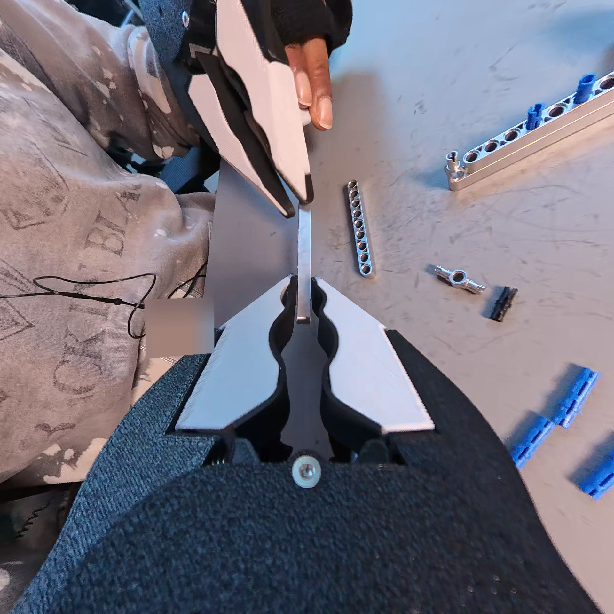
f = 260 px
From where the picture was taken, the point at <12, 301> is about 7 inches away.
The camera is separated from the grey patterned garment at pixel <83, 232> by 9 inches.
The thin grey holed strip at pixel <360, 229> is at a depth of 6 inches.
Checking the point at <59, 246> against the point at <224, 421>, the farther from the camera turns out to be the point at <59, 246>.
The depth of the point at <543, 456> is 4 inches.
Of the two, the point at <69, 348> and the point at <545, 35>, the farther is the point at <69, 348>.
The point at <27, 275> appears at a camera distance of 7 inches.
